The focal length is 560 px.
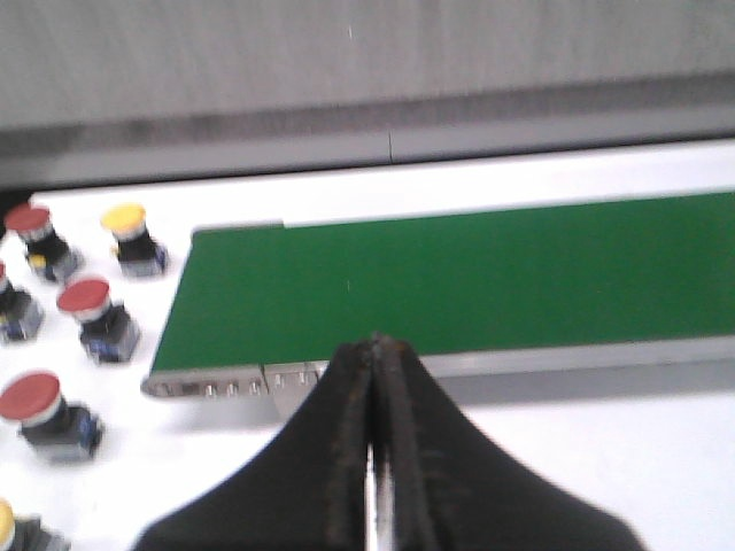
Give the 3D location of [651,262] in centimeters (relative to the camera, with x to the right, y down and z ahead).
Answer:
(20.2, 0.9, 40.5)

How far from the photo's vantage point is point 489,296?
1.300 feet

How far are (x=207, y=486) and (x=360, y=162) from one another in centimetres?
37.9

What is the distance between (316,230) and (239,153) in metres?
0.210

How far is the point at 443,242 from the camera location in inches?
17.39

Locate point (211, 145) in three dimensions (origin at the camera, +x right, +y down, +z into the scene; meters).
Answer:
(-0.172, -0.115, 0.618)

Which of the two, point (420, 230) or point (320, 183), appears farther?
point (320, 183)

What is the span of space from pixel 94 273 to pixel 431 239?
0.330m

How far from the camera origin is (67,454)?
0.392m

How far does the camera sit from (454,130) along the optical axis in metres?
0.610

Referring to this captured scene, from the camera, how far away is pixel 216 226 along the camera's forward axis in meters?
0.478

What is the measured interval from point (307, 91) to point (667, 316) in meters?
0.409

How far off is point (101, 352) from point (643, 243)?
426mm

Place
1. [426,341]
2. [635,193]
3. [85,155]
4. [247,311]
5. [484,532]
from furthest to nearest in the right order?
[85,155] → [635,193] → [247,311] → [426,341] → [484,532]

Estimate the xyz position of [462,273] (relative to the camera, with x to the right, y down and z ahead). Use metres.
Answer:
(0.069, 0.017, 0.415)

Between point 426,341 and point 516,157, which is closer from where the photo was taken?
point 426,341

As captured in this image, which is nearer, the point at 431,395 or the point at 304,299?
the point at 431,395

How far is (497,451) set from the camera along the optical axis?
0.075 metres

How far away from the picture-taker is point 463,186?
23.72 inches

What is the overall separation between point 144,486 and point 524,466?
0.382 metres

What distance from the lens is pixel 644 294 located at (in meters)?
0.384

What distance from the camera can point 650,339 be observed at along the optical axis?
1.172 feet

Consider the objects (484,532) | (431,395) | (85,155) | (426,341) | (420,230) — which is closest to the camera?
(484,532)
